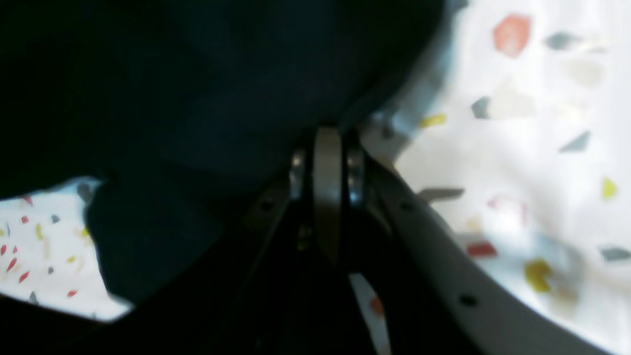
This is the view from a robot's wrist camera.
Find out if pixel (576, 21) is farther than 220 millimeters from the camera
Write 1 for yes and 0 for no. 0
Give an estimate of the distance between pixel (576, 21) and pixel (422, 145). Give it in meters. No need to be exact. Just about 0.06 meters.
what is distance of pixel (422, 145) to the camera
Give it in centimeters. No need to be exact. 13 centimeters from the camera.
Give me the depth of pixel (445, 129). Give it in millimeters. Looks like 122 millimeters.
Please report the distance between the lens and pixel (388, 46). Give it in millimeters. Its depth is about 119 millimeters.
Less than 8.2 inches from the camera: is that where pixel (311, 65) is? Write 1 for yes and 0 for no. 1
